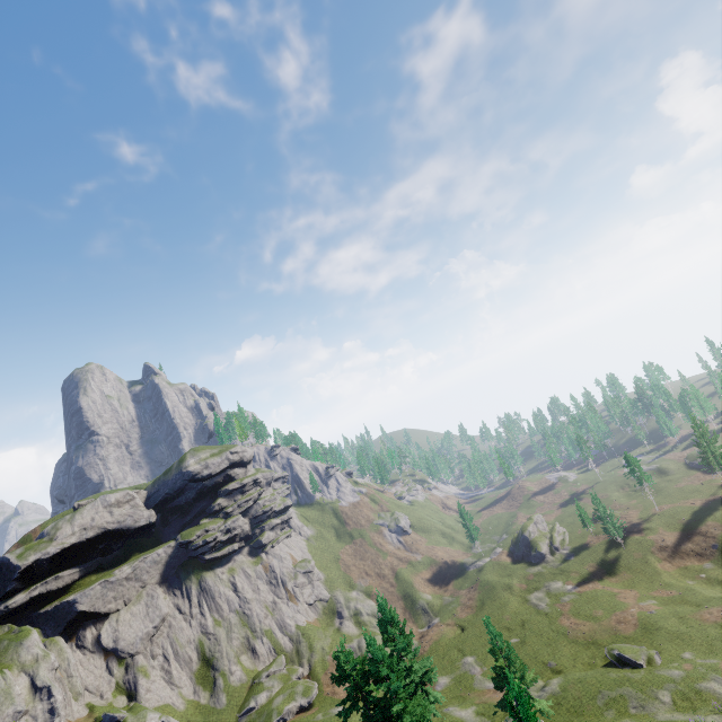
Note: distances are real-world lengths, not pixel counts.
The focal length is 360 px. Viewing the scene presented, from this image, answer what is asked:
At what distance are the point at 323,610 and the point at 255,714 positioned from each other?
21.3m

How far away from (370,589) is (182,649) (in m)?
36.3

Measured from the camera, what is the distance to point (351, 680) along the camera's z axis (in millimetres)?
31125

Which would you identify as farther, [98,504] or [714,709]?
[98,504]

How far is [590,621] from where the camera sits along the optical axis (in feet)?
167

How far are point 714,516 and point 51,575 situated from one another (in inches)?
4429

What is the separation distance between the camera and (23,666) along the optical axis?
47.0 m

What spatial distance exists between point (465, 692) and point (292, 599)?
36.2 meters

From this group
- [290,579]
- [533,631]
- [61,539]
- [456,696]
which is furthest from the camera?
[290,579]

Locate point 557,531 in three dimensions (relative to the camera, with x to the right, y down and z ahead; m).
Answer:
(41.85, 36.34, 76.75)

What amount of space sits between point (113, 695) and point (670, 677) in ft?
231

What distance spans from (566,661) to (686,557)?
31.1 metres

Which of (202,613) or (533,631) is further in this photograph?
(202,613)

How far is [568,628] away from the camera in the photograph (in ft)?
167

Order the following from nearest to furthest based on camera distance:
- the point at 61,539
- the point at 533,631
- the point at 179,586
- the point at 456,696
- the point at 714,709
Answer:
the point at 714,709, the point at 456,696, the point at 533,631, the point at 61,539, the point at 179,586

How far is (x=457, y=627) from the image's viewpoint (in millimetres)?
62469

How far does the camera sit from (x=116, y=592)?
198ft

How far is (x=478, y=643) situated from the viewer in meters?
55.5

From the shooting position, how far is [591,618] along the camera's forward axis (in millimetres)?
51250

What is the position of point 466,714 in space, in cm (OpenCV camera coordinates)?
(1203, 4035, 4119)

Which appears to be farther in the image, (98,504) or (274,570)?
(274,570)

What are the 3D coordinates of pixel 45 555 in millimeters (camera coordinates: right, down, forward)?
(-50714, 31299, 58062)

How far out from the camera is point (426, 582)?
257 ft
